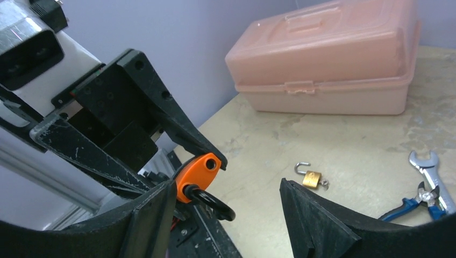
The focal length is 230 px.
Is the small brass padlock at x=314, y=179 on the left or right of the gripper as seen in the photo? right
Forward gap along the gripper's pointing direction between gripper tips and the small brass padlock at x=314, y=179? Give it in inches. roughly 7.3 inches
